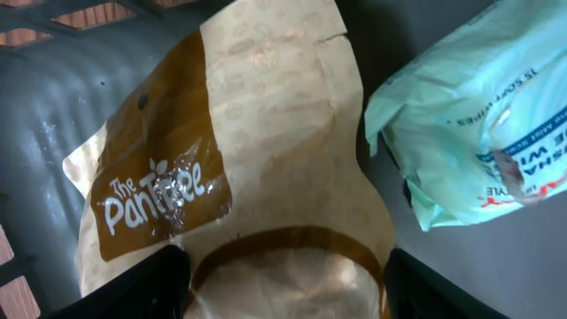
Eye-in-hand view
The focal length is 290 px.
Input: Which is the closer of the two, the surface at (506, 268) or the pale green wipes pack at (461, 133)?
Output: the pale green wipes pack at (461, 133)
Input: Tell me the distance from the viewpoint to the surface at (25, 204). Roughly is fine.
Output: 0.15 meters
Input: I want the one farther from the camera, the surface at (542, 32) or the surface at (442, 22).
Output: the surface at (442, 22)
Input: How much distance separates the camera from the surface at (104, 115)? Roughly is fine.
Output: 0.14 meters
Input: Range to the surface at (16, 19)? Roughly is fine.
Output: 0.09 meters
Input: Check: the surface at (410, 149) nearer than 0.2 meters to camera? Write 1 for yes and 0 for no.
Output: 1
Input: What distance is there between the pale green wipes pack at (461, 133) and the surface at (442, 22)? Roughly is fine.
Output: 0.06 meters
Input: how far away is the surface at (16, 19) from the surface at (25, 204)
Roughly is fine.
Output: 0.10 meters
